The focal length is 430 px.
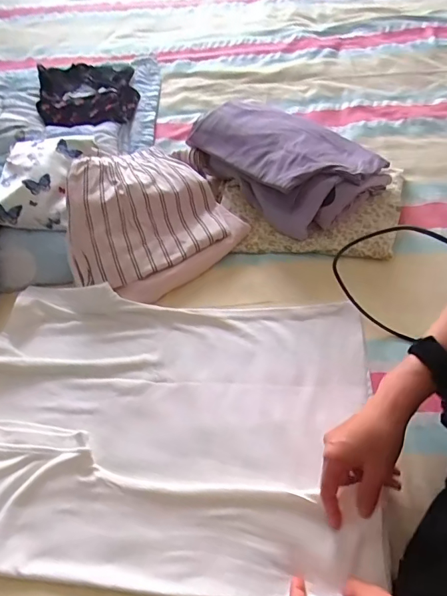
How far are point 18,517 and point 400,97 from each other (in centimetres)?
98.0

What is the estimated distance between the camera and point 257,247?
0.666m

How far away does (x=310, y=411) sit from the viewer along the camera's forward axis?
522 mm

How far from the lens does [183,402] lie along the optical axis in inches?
21.19

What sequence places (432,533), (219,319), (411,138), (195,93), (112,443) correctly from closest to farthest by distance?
(432,533), (112,443), (219,319), (411,138), (195,93)

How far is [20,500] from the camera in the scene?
0.483 metres

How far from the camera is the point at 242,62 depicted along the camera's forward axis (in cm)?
96.7

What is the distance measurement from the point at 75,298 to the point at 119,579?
0.363m

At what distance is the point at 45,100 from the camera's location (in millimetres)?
842

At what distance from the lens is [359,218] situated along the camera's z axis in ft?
2.150

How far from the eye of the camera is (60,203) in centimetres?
66.5

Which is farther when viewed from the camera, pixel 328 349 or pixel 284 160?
pixel 284 160

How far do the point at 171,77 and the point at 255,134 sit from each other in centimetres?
40.6

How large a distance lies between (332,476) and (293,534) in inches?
3.24

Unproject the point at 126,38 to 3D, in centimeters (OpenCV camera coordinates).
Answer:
(-24.1, -64.4, 106.0)

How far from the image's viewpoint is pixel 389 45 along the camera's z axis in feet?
3.239

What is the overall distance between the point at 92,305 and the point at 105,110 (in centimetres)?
40.7

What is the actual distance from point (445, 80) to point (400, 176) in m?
0.381

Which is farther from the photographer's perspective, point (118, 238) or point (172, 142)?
point (172, 142)

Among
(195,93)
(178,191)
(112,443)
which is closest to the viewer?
(112,443)

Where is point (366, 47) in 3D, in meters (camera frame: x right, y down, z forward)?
(0.326, -0.572, 0.974)

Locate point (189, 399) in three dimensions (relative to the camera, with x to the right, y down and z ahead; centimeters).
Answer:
(-4.3, 12.8, 54.0)

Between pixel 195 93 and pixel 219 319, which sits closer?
pixel 219 319
